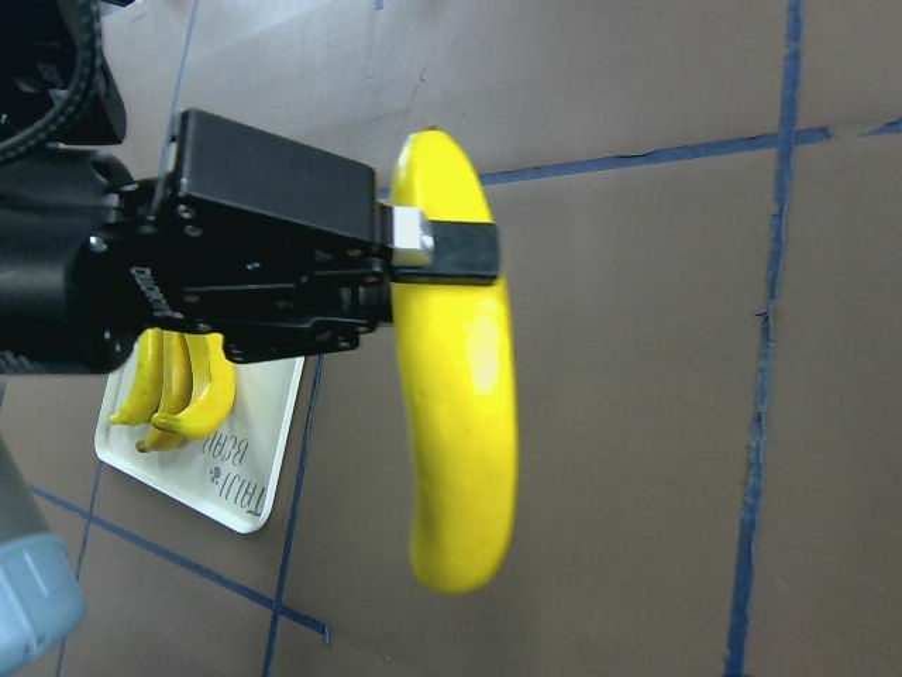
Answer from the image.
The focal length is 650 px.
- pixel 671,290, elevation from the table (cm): 0.0
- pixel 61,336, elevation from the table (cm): 33.1
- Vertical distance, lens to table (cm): 41.7
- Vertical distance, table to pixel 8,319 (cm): 34.4
